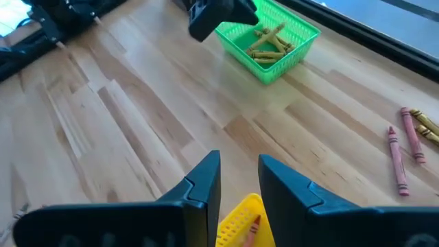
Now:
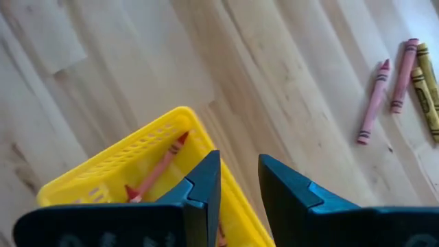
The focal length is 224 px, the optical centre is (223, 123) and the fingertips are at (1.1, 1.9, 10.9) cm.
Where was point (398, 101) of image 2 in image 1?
[418, 153]
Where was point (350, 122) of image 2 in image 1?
[385, 180]
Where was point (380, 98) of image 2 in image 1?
[400, 155]
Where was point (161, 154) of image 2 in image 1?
[246, 234]
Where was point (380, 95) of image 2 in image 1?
[398, 152]
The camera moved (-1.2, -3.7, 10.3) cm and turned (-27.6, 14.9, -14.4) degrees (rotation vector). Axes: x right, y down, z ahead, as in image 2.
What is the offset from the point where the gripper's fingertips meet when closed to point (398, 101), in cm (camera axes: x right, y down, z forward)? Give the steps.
Same point in image 1: (418, 153)
Lens distortion: small
Without the rotation = (418, 153) rotated by (27.6, -14.9, 14.4) degrees = (335, 82)
Disparity in x = 335 - 398 = -63 px
Pixels from centre = 335 - 223 = 112 px
Depth = (focal length * move right - pixels from centre * move ahead) / disparity = (224 * (-1.2) - 112 * 10.3) / (-63) = (-268.8 - 1153.6) / (-63) = -1422.4 / (-63) = 22.6 cm
Right of the camera: about 17.9 cm
Down from the camera: about -2.3 cm
Offset = (right, down, depth) - fingertips = (17.9, -2.3, 22.6) - (1.1, 1.9, 10.9) = (16.8, -4.2, 11.7) cm
Between the fingers? no
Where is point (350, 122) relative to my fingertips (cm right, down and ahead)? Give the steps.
Same point in image 1: (385, 180)
Lens distortion: small
Without the rotation = (385, 180) rotated by (27.6, -14.9, 14.4) degrees = (302, 96)
Disparity in x = 302 - 350 = -48 px
Pixels from centre = 302 - 223 = 79 px
Depth = (focal length * move right - pixels from centre * move ahead) / disparity = (224 * (-1.2) - 79 * 10.3) / (-48) = (-268.8 - 813.7) / (-48) = -1082.5 / (-48) = 22.6 cm
Right of the camera = (x - centre x) * depth / focal length = (350 - 223) * 22.6 / 224 = 12.8 cm
Down from the camera = (y - centre y) * depth / focal length = (122 - 123) * 22.6 / 224 = -0.1 cm
Offset = (right, down, depth) - fingertips = (12.8, -0.1, 22.6) - (1.1, 1.9, 10.9) = (11.7, -2.0, 11.7) cm
Between the fingers? no
